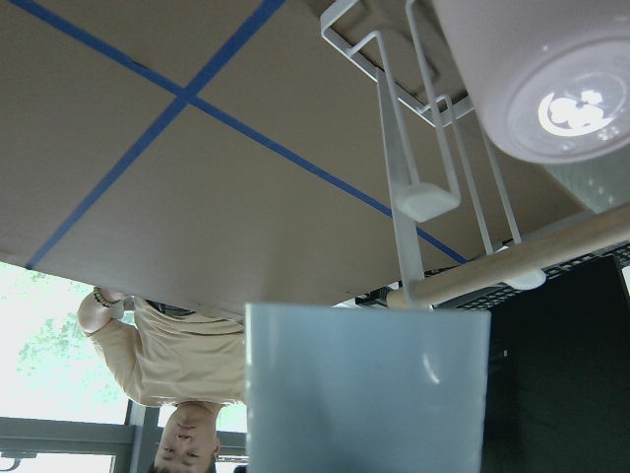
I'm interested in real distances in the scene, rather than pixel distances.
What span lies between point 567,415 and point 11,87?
61.6cm

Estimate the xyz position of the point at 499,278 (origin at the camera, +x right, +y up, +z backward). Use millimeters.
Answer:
(83, -20, -206)

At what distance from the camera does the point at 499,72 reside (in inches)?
5.24

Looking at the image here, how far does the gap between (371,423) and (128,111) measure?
12.71 inches

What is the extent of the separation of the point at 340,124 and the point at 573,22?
256mm

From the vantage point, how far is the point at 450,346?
0.359 ft

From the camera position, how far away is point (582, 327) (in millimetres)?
525

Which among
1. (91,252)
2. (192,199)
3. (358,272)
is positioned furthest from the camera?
(358,272)

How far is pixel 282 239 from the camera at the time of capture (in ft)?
1.755

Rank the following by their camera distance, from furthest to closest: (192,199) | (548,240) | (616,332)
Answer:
(616,332)
(192,199)
(548,240)

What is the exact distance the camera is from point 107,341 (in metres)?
1.385

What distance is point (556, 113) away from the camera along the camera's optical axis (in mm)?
137

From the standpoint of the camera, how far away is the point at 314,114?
0.357 meters

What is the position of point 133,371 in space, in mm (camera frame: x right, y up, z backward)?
(-565, -420, -1405)

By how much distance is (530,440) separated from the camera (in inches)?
21.43

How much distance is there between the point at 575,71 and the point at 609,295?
1.545ft

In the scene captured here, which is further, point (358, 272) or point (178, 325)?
point (178, 325)

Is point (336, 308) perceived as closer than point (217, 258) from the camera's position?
Yes

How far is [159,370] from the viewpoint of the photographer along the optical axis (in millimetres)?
1366

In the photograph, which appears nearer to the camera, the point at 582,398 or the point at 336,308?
the point at 336,308

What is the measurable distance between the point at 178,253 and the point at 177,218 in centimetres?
8.5

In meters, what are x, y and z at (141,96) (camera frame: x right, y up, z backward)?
(-0.129, 0.103, -0.336)
